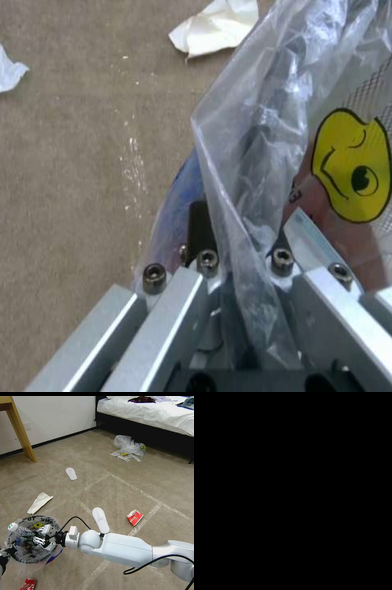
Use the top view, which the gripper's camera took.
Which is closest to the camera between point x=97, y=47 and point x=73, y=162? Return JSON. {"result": "point x=73, y=162"}
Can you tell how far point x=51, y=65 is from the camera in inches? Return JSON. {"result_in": 20.1}
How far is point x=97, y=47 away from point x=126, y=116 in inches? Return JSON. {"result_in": 5.5}
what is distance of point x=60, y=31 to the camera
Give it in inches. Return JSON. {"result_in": 21.4}
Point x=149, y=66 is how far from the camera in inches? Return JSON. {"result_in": 22.7}
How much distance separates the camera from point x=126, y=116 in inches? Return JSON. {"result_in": 20.5}
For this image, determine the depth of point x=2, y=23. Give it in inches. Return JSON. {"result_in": 20.1}
